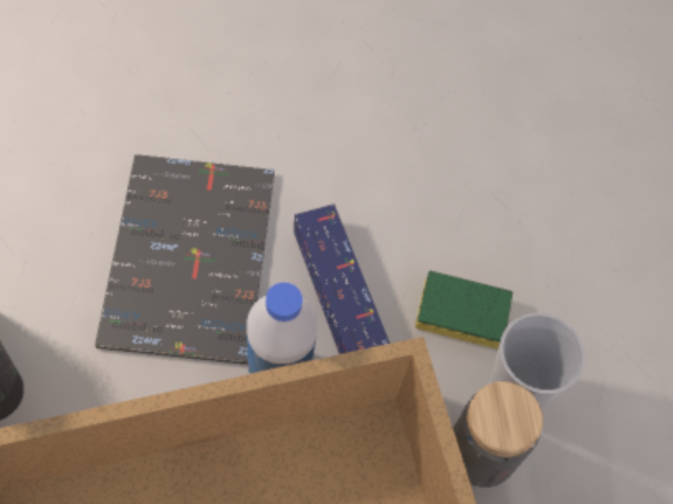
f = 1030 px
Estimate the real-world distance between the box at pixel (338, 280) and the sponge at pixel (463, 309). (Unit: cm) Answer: ~12.7 centimetres
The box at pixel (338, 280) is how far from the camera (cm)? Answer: ~99.7 centimetres
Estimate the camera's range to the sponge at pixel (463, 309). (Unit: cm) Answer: ~100.8 centimetres
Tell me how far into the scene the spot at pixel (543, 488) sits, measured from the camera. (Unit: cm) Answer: ~95.7 centimetres
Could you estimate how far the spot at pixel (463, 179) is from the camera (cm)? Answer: ~110.5 centimetres
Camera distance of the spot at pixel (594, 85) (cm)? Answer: ~117.5 centimetres
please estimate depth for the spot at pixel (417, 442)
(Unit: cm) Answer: ~92.8 centimetres
